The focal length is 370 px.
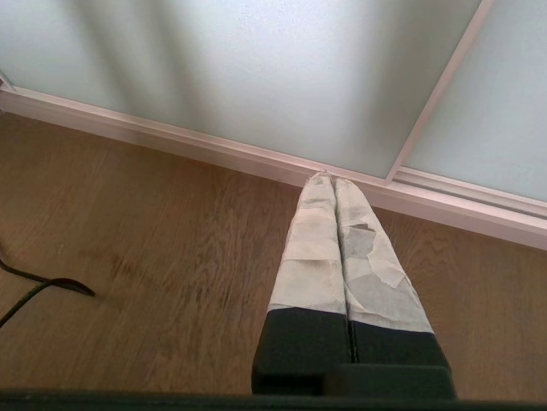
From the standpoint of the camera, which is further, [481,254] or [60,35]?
[481,254]

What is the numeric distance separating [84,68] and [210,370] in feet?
1.940

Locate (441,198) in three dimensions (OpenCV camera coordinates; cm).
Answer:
(33.5, -1.3, 70.8)

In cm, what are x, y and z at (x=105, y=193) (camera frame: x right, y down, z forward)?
(-35.5, -2.5, 79.6)

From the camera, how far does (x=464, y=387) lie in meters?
0.640

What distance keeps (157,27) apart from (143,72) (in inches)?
4.65

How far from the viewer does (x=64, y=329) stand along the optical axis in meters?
0.681

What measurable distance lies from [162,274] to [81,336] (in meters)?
0.172

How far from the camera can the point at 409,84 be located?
0.499m

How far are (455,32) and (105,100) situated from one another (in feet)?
2.155

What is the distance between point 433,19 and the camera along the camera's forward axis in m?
0.409

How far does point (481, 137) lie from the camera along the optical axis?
54.4 centimetres

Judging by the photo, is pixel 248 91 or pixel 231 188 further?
pixel 231 188

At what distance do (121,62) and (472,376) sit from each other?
846 millimetres

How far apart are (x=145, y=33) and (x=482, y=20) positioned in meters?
0.467

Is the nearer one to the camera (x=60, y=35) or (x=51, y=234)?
(x=60, y=35)

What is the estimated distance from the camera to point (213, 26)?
516 mm

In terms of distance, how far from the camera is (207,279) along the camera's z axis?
722mm

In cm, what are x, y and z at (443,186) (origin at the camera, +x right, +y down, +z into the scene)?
(32.5, -3.7, 67.8)

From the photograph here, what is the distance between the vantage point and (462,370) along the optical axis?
25.78 inches

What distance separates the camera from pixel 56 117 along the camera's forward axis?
2.779 feet
